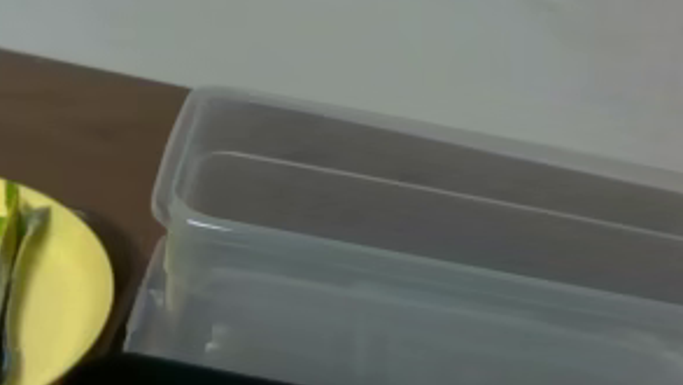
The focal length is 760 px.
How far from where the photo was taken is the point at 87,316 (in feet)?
1.08

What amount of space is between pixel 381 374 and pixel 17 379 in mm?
151

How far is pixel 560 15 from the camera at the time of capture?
59.3 centimetres

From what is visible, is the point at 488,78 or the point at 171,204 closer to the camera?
the point at 171,204

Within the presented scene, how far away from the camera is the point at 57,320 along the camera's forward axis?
329mm

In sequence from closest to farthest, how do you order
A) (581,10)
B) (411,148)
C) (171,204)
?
(171,204) < (411,148) < (581,10)

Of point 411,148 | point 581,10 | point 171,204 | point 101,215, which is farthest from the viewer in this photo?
point 581,10

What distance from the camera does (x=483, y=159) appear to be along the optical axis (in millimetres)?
391

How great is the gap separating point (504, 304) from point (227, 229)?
103 millimetres

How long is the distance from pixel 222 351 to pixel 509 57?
392 mm

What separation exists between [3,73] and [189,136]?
0.33m

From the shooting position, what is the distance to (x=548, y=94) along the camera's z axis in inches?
24.53

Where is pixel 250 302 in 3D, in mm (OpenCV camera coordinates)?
(-34, 41, 280)

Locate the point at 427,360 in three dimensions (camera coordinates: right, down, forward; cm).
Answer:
(3.3, 6.7, 30.6)

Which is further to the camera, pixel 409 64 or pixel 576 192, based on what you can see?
pixel 409 64

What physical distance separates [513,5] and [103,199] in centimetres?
33.9

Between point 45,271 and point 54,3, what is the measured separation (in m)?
0.30

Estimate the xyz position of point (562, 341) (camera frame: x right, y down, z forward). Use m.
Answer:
(0.081, 0.056, 0.294)

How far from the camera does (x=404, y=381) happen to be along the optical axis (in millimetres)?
317

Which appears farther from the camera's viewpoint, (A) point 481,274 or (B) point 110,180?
(B) point 110,180

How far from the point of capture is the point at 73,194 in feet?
1.44

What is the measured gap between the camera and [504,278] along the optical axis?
0.884 feet

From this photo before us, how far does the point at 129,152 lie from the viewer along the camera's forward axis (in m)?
0.50
